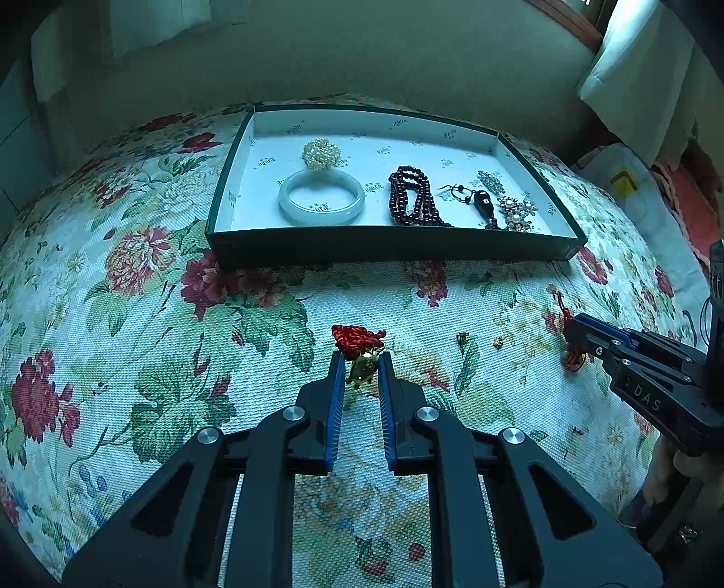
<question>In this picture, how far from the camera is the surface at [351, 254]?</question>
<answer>about 18 centimetres</answer>
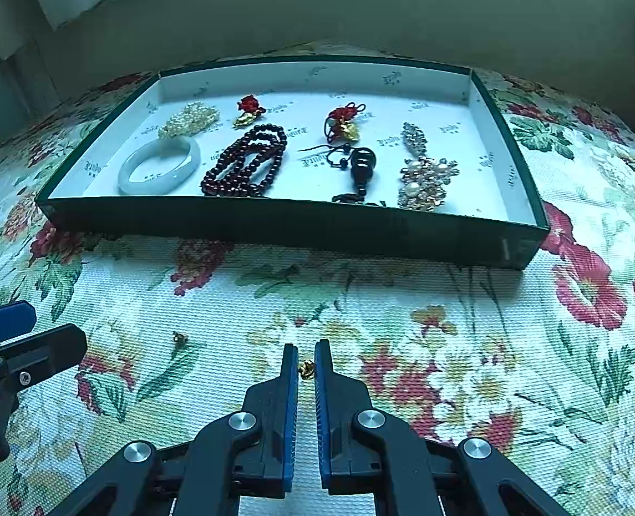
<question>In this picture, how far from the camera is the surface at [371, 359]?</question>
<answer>about 15 centimetres</answer>
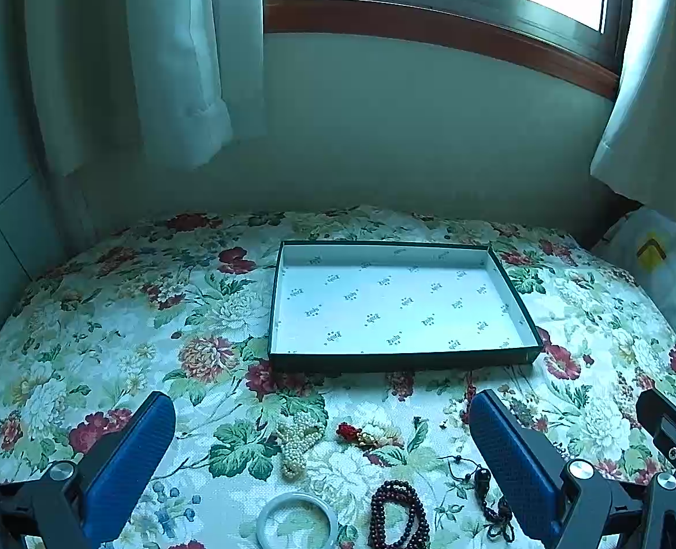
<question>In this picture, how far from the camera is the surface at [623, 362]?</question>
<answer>about 41 centimetres</answer>
